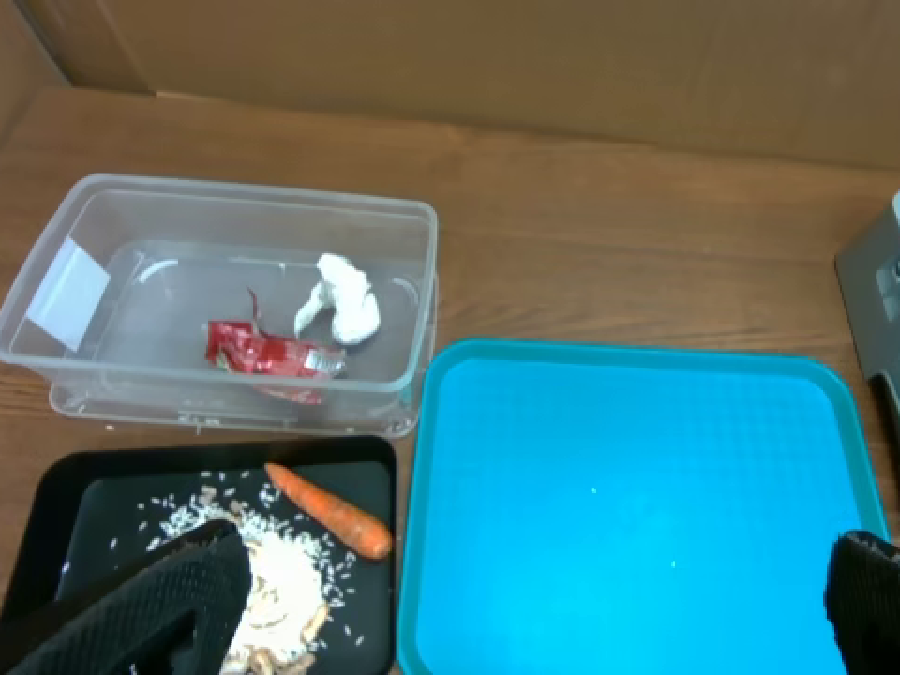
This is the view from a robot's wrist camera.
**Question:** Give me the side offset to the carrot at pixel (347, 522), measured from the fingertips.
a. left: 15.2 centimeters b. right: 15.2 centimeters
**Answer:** a.

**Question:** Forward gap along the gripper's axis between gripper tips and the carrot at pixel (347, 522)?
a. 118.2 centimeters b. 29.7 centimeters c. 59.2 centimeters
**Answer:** b.

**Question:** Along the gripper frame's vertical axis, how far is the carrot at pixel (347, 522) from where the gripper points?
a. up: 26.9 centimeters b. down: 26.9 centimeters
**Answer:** b.

